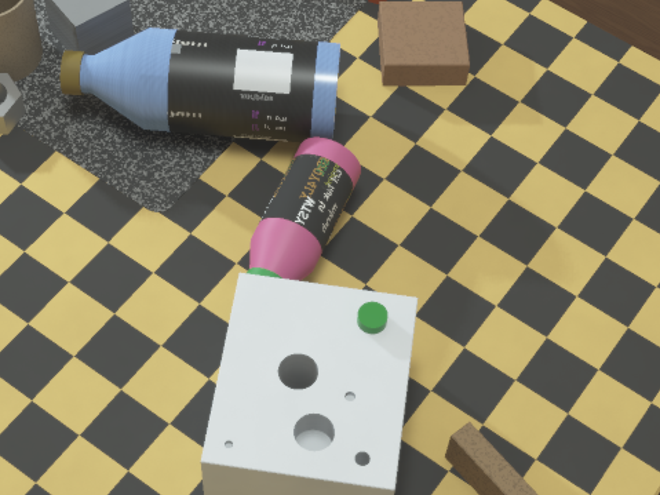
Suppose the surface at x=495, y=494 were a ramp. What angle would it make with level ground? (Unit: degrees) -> Around 89 degrees
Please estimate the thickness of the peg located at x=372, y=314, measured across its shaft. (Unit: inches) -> Around 0.7 in
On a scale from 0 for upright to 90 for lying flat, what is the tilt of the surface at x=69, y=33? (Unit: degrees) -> Around 0 degrees
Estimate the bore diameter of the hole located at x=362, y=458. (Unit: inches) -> Around 0.3 in
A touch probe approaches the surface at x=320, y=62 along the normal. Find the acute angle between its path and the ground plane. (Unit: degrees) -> Around 87 degrees
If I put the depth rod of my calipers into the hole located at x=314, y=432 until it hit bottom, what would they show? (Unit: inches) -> Around 0.9 in
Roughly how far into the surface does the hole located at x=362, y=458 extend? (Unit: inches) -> Around 0.6 in
